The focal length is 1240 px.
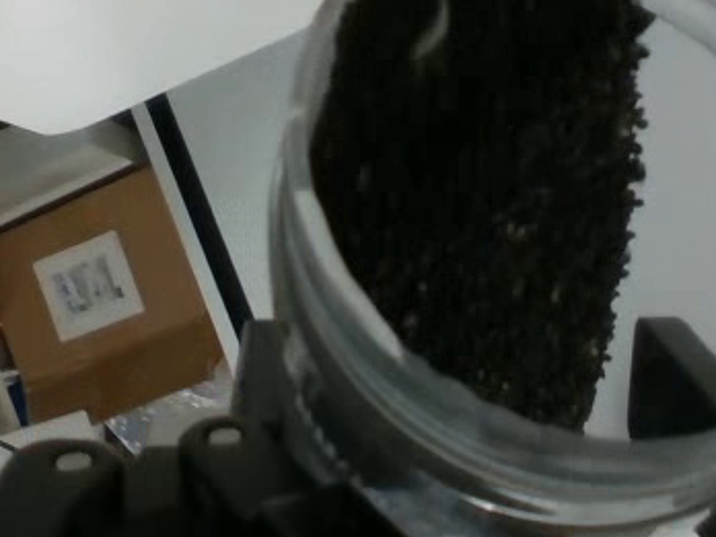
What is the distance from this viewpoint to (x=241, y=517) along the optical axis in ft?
0.407

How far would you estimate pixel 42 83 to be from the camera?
702 mm

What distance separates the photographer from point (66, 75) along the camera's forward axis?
0.706 metres

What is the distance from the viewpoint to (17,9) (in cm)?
58.5

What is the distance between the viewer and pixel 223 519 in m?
0.129

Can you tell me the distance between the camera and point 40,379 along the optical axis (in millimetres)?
1384

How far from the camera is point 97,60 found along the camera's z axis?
2.313ft

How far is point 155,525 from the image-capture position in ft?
0.447

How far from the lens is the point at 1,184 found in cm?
123.1
